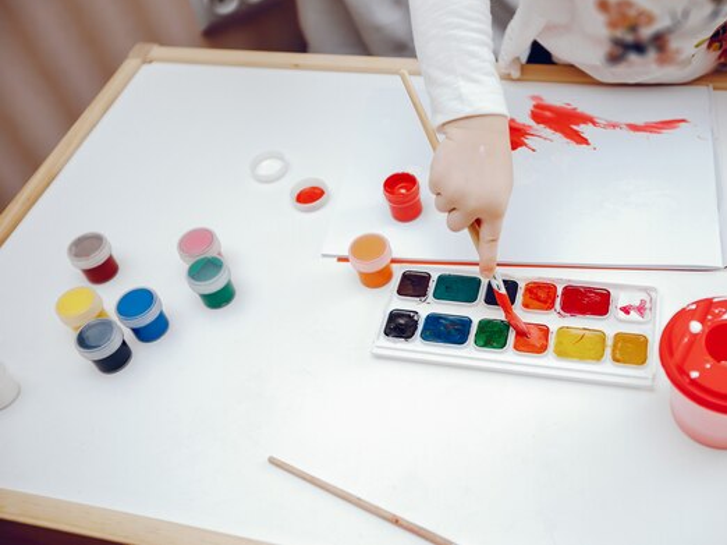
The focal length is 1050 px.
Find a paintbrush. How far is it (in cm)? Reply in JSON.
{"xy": [472, 227], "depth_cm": 71.2}
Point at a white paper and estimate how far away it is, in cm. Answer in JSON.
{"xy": [570, 188], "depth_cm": 77.5}
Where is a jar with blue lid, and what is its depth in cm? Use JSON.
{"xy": [142, 314], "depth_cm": 71.7}
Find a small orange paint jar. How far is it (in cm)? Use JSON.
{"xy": [371, 259], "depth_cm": 73.0}
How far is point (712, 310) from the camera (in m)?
0.635
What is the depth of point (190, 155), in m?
0.866
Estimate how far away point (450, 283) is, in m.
0.733
